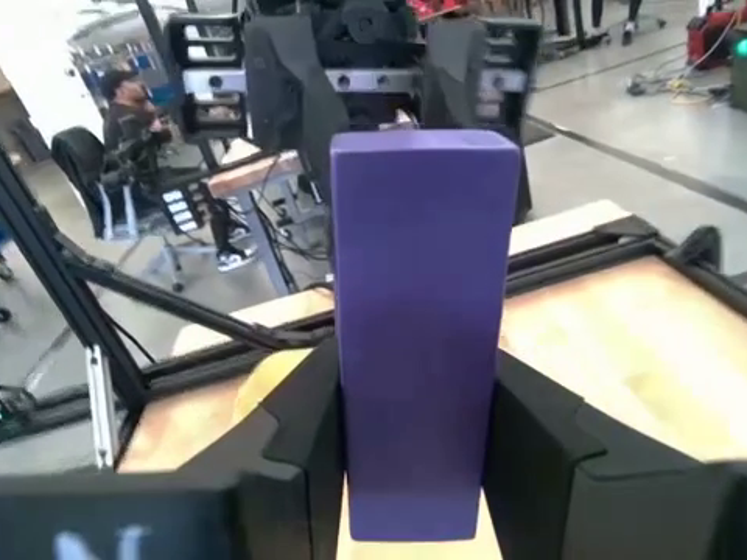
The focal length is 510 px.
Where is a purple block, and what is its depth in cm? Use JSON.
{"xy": [425, 310], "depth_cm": 7.5}
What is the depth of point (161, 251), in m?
3.421
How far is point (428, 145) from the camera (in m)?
0.068
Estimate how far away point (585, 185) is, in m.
2.823
